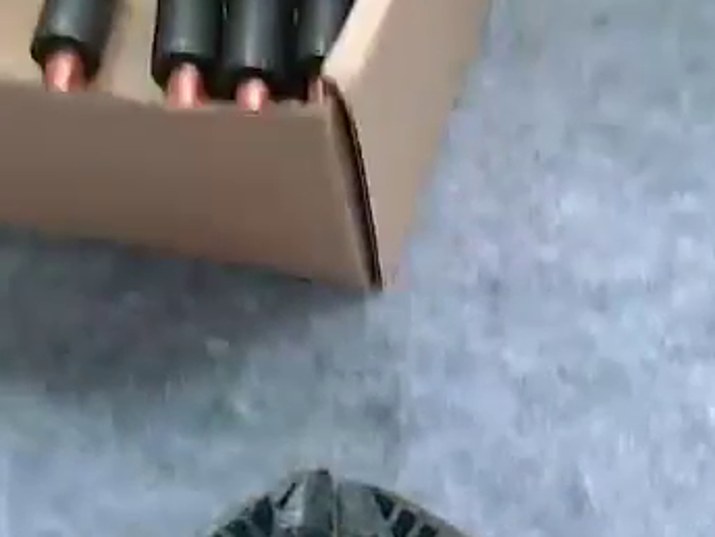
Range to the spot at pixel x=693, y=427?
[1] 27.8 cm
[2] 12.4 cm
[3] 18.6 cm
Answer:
[3]
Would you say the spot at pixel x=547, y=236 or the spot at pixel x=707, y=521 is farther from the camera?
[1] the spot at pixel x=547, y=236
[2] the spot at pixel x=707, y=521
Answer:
[1]
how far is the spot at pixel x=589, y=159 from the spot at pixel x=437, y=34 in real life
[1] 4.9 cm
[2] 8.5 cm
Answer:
[1]
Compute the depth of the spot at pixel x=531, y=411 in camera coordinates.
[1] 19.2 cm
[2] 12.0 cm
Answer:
[1]
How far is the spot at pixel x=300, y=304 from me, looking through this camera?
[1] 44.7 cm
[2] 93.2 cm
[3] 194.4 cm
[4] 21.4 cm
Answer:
[4]
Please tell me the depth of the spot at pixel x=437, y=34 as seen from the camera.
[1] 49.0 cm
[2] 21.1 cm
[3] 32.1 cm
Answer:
[2]
